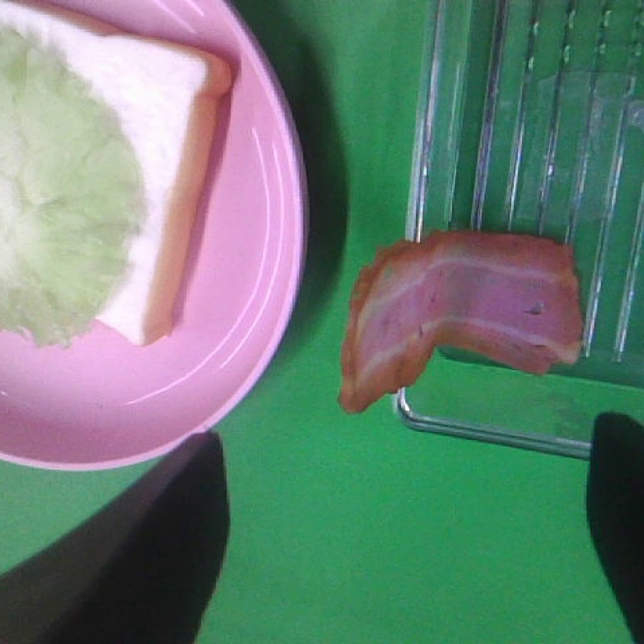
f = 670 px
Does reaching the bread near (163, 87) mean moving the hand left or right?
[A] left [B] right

A

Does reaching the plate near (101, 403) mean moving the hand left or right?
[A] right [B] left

B

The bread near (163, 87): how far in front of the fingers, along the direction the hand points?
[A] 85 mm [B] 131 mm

B

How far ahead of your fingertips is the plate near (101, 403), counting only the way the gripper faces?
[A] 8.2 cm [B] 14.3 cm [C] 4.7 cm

B

